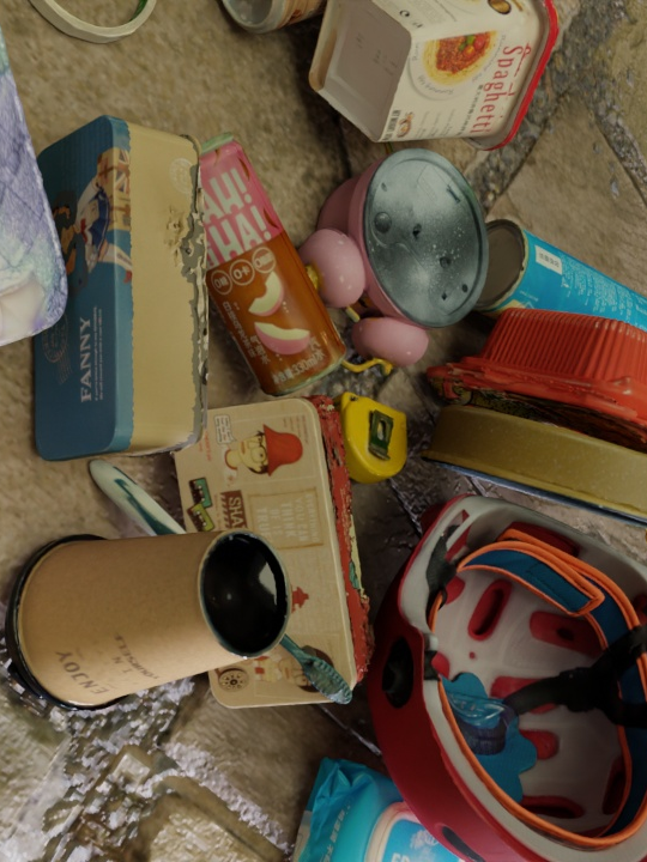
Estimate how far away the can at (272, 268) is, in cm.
64.1
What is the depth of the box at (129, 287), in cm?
57.0
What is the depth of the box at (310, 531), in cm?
63.0
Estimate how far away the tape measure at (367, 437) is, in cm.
71.7
